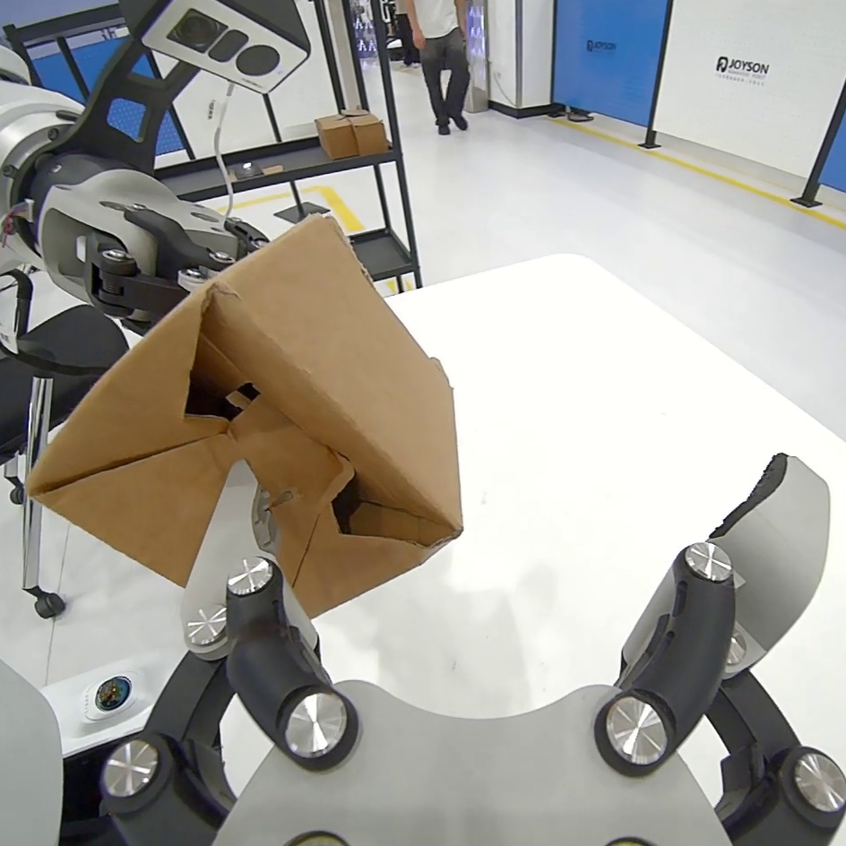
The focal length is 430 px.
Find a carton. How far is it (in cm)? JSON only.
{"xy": [287, 367], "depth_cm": 10.4}
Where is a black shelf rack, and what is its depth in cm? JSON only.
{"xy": [386, 256], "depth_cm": 148.0}
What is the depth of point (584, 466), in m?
0.417
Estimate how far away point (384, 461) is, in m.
0.122
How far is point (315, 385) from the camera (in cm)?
10.8
